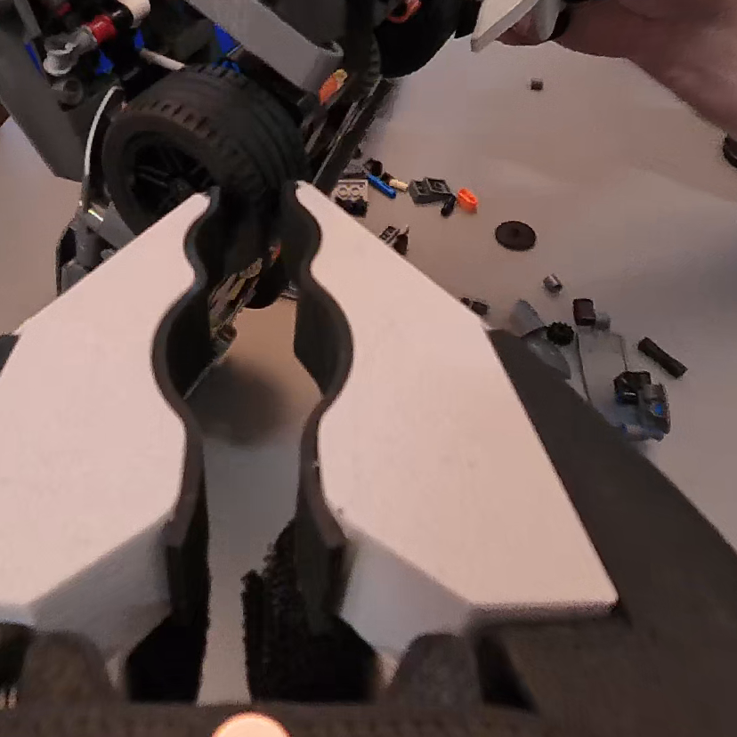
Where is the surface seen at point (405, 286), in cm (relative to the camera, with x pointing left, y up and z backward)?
(-0.4, 1.3, -10.5)

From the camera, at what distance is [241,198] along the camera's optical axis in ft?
0.450

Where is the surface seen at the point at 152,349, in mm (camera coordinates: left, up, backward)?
(28, 3, -89)

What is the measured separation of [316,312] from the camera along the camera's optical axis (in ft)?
0.330

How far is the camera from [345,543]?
7.2 centimetres

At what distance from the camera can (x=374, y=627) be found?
0.251 ft

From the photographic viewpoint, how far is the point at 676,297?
1.428 feet

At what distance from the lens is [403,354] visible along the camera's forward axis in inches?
3.67

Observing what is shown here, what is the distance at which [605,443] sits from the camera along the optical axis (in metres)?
0.086

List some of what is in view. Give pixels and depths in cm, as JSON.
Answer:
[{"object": "white table", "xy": [650, 208], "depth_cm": 48.2}]

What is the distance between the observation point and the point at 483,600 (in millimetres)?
69
